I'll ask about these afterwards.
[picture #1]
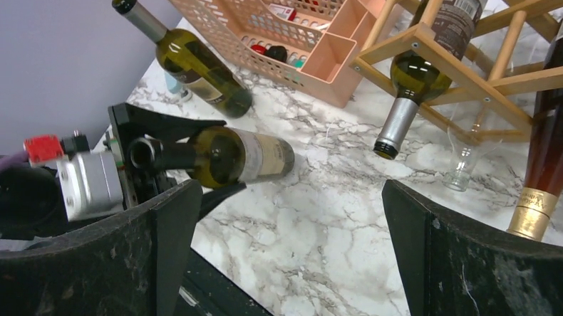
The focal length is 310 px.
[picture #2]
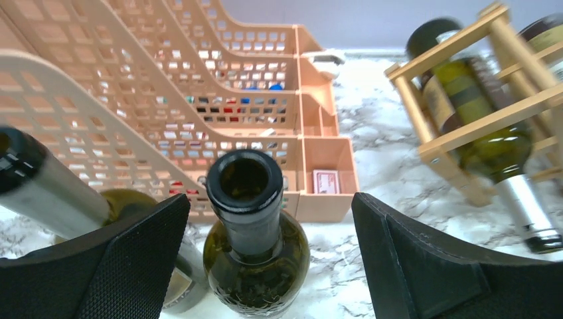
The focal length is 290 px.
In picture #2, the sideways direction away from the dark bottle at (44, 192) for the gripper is right.
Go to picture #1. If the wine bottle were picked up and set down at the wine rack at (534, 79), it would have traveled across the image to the right.
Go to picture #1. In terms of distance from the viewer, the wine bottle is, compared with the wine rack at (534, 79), farther.
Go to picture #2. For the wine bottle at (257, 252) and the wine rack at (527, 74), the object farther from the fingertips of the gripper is the wine rack.
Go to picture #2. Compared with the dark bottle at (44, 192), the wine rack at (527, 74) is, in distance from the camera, farther.
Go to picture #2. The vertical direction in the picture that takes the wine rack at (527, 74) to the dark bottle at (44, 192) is down.
